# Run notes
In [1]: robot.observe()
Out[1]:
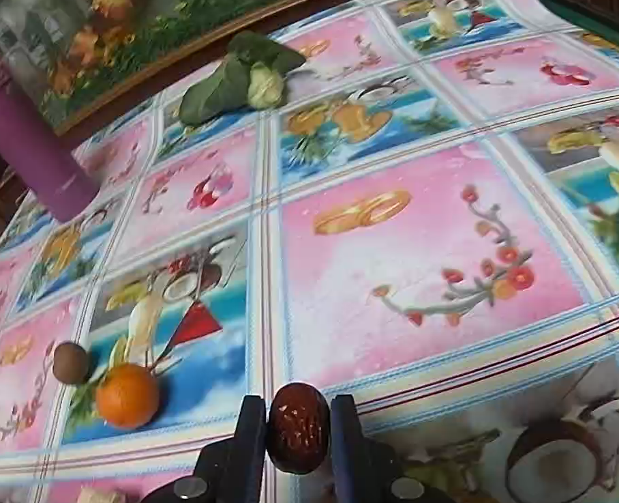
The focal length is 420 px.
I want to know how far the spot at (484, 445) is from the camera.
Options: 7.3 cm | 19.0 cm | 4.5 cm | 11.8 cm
11.8 cm

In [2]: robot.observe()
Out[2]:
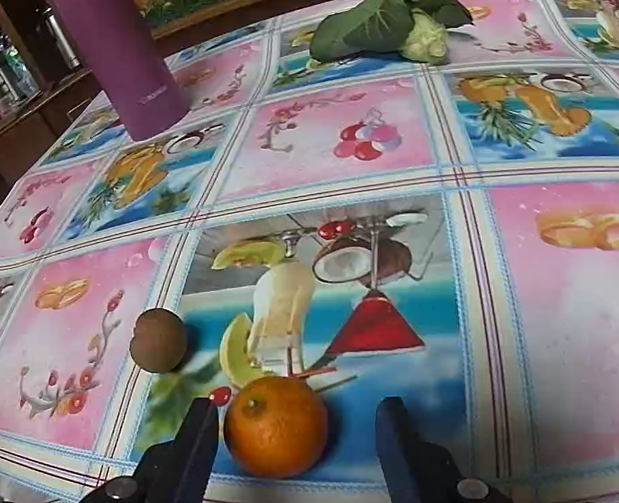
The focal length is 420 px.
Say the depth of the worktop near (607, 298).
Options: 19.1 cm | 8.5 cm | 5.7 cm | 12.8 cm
12.8 cm

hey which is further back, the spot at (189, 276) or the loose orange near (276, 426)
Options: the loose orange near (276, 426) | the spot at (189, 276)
the spot at (189, 276)

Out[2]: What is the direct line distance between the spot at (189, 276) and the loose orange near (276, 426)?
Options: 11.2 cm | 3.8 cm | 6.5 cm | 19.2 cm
11.2 cm

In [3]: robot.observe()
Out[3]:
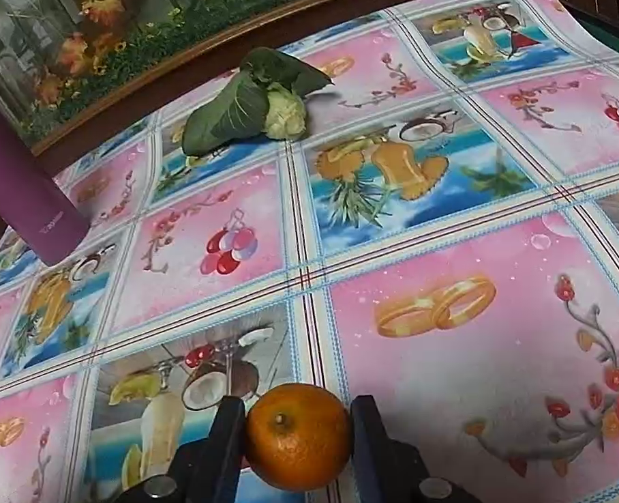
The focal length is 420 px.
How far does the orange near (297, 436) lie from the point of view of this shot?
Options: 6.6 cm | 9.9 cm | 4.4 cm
9.9 cm

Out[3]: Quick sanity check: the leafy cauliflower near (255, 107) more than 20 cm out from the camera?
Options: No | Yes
Yes

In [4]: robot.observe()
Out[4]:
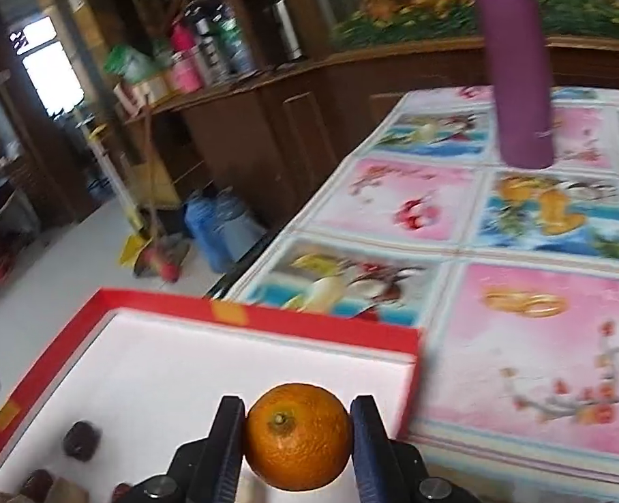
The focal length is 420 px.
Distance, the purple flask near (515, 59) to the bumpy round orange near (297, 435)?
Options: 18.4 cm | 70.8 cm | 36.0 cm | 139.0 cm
36.0 cm

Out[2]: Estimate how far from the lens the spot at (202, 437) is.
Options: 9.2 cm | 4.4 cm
9.2 cm

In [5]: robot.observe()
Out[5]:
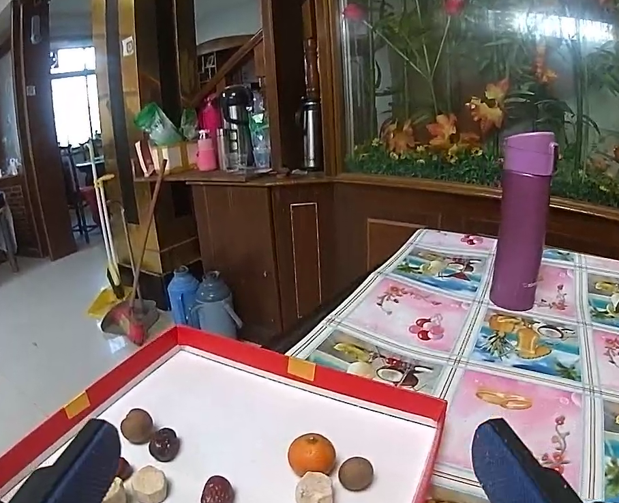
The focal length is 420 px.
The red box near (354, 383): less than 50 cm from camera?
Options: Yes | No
Yes

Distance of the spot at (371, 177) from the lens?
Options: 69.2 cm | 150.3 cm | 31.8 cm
150.3 cm

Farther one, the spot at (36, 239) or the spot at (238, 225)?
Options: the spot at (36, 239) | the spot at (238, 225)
the spot at (36, 239)

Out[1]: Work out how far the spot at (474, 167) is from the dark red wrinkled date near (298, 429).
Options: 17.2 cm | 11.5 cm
17.2 cm

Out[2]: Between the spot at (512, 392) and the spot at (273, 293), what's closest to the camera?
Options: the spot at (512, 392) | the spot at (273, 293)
the spot at (512, 392)

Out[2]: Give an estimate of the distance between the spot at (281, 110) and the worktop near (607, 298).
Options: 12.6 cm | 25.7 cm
25.7 cm

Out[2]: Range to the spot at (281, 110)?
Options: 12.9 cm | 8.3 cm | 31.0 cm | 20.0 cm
31.0 cm

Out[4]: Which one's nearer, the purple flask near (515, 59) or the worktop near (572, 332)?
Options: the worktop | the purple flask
the worktop

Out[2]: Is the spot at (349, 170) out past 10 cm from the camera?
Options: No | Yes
Yes

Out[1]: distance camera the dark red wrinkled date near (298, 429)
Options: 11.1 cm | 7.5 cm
11.1 cm

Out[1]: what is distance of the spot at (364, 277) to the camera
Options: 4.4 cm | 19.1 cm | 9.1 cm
19.1 cm

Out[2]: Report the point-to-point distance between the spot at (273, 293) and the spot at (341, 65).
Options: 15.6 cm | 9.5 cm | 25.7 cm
25.7 cm

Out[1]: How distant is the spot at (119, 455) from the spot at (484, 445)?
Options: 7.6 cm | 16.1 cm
16.1 cm

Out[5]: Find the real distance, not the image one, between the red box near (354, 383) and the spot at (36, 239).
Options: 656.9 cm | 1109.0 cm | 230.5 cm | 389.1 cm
389.1 cm

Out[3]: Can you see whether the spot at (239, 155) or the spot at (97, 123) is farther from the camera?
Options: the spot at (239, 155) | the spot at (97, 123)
the spot at (97, 123)

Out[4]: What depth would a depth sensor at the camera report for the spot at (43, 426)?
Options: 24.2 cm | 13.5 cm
24.2 cm

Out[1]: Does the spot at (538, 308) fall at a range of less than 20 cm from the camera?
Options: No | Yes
Yes

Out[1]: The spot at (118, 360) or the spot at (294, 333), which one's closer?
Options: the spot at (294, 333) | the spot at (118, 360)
the spot at (294, 333)

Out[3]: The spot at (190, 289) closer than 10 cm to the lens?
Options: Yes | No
No

